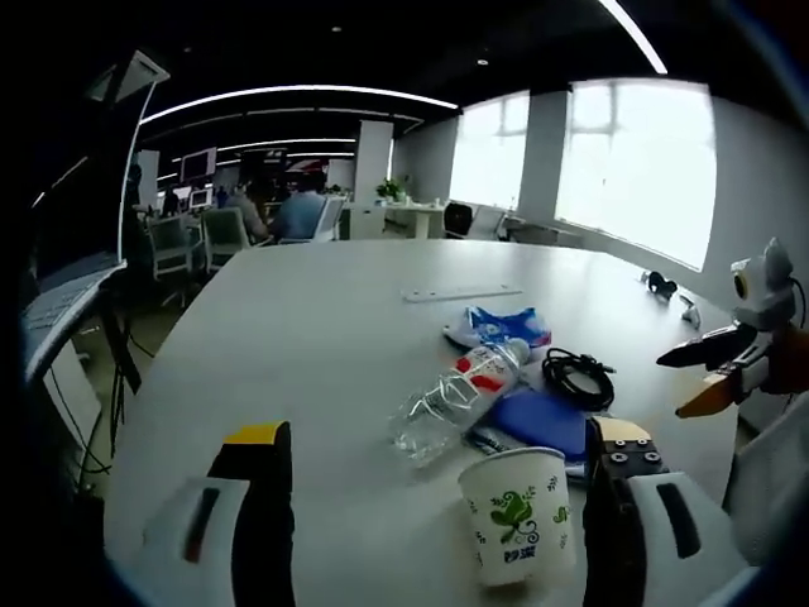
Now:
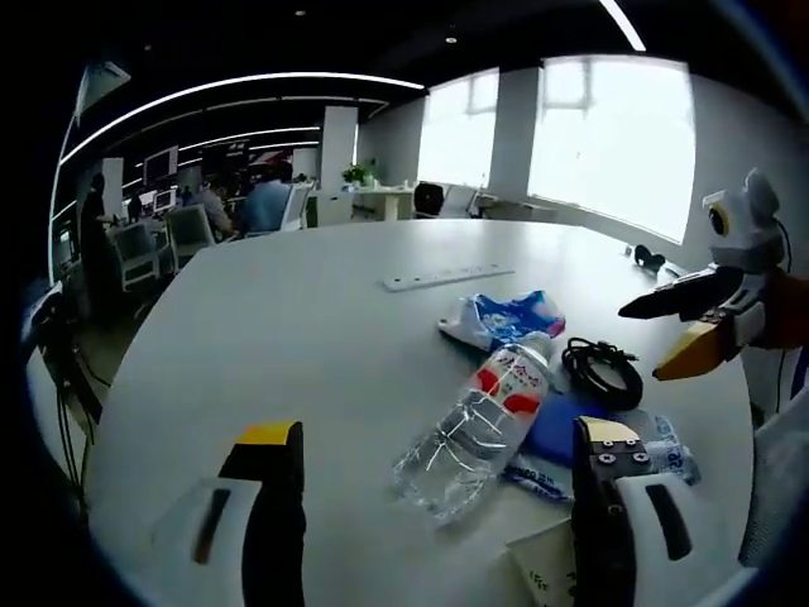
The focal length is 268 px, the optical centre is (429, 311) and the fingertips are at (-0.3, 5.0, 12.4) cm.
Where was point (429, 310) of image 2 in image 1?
[437, 318]
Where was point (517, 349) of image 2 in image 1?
[494, 348]
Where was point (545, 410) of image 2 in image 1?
[515, 398]
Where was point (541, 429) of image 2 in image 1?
[508, 412]
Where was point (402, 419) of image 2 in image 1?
[401, 394]
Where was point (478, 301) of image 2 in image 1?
[474, 312]
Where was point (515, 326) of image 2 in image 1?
[506, 336]
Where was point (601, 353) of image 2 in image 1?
[581, 364]
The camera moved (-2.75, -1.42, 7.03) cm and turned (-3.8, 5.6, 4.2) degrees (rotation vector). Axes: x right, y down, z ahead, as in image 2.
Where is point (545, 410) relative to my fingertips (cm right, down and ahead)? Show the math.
Match in image 1: (515, 398)
Lens distortion: too large to triangulate
Depth by eye ~ 19.7 cm
Right of the camera ~ 9.6 cm
Down from the camera ~ 8.2 cm
From the fingertips = (right, down, depth) - fingertips = (9.6, 8.2, 19.7) - (-0.3, 5.0, 12.4) = (9.9, 3.2, 7.3) cm
Would the fingertips close on that exact spot? no
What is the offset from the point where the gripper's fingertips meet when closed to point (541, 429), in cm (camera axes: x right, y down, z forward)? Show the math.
Match in image 1: (508, 412)
Lens distortion: too large to triangulate
Depth by eye ~ 17.9 cm
Right of the camera ~ 8.6 cm
Down from the camera ~ 9.1 cm
From the fingertips = (right, down, depth) - fingertips = (8.6, 9.1, 17.9) - (-0.3, 5.0, 12.4) = (8.9, 4.1, 5.5) cm
Would the fingertips close on that exact spot? no
